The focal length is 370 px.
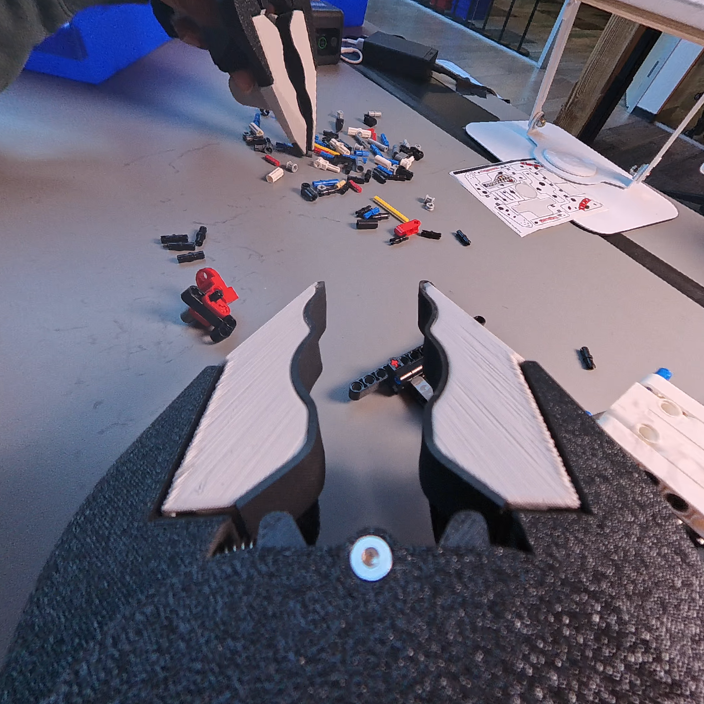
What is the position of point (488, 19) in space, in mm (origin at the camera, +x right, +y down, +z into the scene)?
(1493, -3637, 3605)

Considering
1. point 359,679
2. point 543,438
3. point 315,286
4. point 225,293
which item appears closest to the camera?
point 359,679

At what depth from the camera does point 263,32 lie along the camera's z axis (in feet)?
0.827

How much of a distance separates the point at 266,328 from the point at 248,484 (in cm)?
5.1

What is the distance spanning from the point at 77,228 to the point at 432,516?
0.272 m

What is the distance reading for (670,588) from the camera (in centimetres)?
5.2

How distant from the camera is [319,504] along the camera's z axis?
0.168m

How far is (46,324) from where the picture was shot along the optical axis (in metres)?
0.201

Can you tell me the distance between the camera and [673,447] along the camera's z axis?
4.29 inches

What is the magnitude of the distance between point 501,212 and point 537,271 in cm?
7.8

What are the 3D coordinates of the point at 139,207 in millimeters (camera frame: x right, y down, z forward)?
(-149, -104, 262)

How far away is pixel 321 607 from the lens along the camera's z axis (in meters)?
0.050

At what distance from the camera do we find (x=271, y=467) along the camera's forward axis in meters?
0.071

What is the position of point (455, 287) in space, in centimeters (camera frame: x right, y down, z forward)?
(7.6, -4.9, 26.0)

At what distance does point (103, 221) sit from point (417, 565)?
288mm

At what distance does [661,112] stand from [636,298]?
151.29 inches

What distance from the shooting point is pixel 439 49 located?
294.7 cm

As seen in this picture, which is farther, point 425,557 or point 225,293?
point 225,293

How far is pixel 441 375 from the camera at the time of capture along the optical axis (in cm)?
10.1

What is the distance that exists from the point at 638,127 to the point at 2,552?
3.871 meters

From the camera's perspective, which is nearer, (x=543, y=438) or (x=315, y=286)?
(x=543, y=438)

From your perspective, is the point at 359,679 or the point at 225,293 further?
the point at 225,293

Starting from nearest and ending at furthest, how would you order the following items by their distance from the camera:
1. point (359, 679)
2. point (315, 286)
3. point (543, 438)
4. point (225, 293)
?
point (359, 679), point (543, 438), point (315, 286), point (225, 293)
